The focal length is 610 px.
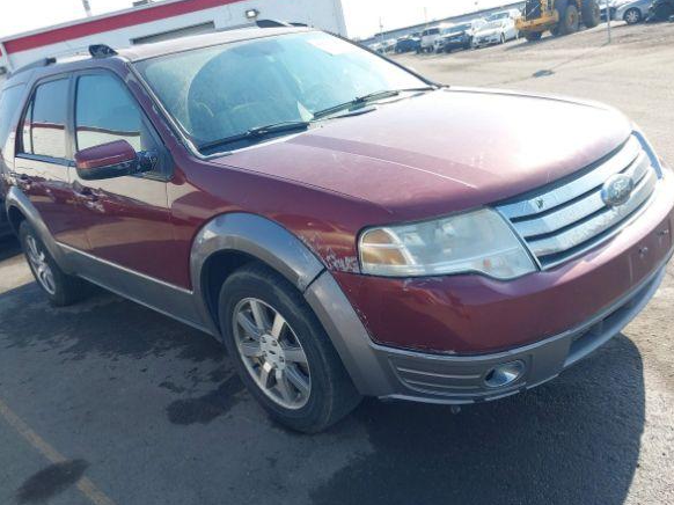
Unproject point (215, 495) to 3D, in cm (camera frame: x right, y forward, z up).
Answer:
(-52, 262, -103)

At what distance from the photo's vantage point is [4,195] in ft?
16.8

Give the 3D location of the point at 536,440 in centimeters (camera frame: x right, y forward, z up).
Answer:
(84, 260, -79)

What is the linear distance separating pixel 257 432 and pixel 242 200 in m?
1.17

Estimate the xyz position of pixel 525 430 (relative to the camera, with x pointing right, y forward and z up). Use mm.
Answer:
(816, 2670, -771)

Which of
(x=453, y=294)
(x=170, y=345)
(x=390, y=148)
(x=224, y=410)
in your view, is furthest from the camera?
(x=170, y=345)

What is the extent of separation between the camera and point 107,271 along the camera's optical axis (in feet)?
12.8

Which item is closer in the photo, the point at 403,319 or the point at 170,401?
the point at 403,319

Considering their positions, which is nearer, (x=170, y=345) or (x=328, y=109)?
(x=328, y=109)

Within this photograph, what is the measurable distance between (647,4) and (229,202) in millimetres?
29812

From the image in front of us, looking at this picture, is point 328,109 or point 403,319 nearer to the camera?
point 403,319

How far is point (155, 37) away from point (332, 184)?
800 inches

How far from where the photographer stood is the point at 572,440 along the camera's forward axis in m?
2.56

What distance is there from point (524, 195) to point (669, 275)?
2113 mm

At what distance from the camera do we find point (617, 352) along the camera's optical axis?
3109mm

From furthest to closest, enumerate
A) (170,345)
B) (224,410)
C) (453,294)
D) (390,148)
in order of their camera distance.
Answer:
(170,345) > (224,410) > (390,148) > (453,294)

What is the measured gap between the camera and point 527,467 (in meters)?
2.46

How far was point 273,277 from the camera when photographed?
2.60 metres

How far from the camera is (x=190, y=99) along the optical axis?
10.5ft

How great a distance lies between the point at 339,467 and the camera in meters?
2.65

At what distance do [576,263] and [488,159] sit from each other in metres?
0.51

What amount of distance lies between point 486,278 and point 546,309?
0.23 m

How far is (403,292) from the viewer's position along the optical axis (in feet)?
7.09
